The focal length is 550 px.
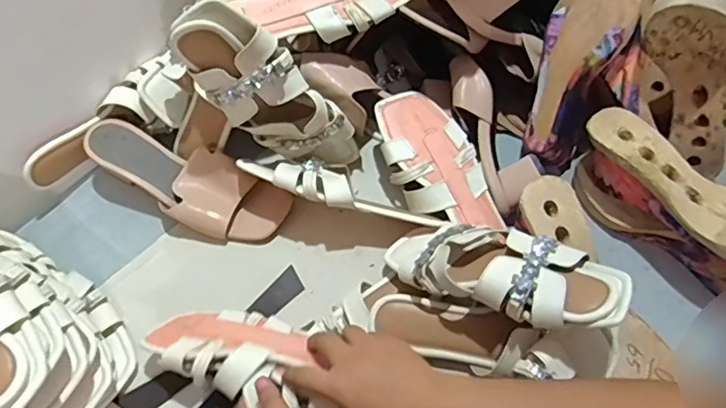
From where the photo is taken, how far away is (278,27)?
570mm

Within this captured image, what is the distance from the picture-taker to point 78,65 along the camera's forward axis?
586mm

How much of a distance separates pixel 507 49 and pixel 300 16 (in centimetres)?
24.2

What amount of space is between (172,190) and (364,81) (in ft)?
0.824

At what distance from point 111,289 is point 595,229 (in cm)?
55.4

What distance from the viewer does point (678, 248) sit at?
58.3 cm

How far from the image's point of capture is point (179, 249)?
637mm

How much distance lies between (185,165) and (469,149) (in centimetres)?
32.4

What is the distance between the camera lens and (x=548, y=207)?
557mm

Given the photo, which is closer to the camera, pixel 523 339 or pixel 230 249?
pixel 523 339

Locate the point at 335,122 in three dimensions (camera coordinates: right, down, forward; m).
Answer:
(-0.029, -0.087, 0.587)

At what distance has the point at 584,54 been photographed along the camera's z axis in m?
0.574

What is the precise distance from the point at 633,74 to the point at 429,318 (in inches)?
13.53

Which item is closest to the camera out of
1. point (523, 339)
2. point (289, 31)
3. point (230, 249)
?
point (523, 339)

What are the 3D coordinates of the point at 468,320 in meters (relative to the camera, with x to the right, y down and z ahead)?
(0.106, 0.117, 0.548)

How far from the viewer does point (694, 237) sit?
53.2cm

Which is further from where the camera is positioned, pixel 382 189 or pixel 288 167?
pixel 382 189

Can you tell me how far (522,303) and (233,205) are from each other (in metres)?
0.339

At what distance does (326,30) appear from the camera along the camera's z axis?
0.569 metres

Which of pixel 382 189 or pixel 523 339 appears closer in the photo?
pixel 523 339

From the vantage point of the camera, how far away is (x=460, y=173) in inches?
23.93

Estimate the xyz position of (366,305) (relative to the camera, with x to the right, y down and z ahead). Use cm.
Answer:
(0.3, 10.6, 57.0)

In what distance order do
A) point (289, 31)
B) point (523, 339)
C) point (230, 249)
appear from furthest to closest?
1. point (230, 249)
2. point (289, 31)
3. point (523, 339)
